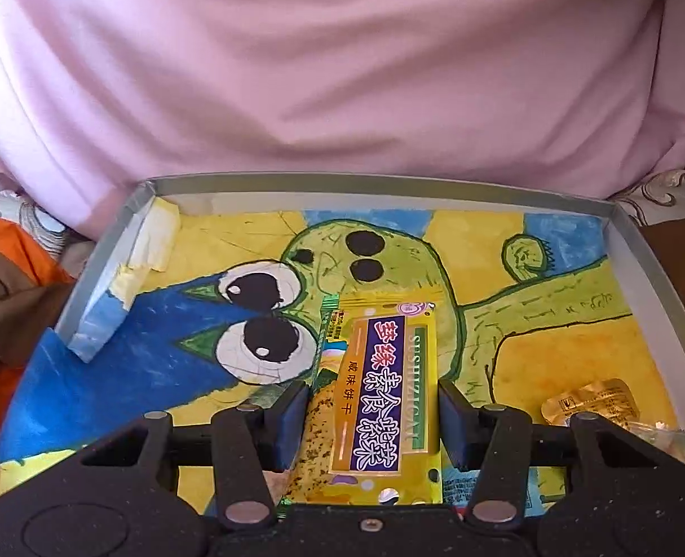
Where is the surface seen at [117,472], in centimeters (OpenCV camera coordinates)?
(-4.3, 3.6, 6.5)

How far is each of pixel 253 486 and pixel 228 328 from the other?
0.168 metres

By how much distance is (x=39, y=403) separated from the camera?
0.160m

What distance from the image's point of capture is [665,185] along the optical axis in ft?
0.895

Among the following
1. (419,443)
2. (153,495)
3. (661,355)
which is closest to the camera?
(153,495)

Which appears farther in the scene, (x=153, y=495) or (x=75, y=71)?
(x=75, y=71)

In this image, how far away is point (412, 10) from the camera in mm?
233

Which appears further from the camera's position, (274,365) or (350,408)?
(274,365)

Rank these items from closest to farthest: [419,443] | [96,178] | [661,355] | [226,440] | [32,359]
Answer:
1. [226,440]
2. [419,443]
3. [32,359]
4. [661,355]
5. [96,178]

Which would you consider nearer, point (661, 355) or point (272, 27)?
point (661, 355)

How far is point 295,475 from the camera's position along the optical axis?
0.416ft

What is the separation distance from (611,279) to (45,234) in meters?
0.402

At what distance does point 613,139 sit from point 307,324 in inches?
11.39

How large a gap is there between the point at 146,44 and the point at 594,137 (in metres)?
0.341

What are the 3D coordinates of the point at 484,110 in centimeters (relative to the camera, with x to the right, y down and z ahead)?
(9.8, -12.0, 27.0)

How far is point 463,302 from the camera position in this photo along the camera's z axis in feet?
0.790

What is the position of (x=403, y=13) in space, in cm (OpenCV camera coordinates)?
(3.7, -17.3, 23.4)

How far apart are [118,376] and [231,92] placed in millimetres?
183

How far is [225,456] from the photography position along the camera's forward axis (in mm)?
80

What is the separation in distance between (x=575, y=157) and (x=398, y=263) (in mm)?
178

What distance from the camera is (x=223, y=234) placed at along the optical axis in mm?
279

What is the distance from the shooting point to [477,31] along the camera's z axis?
0.243 meters

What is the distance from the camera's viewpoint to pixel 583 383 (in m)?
0.198
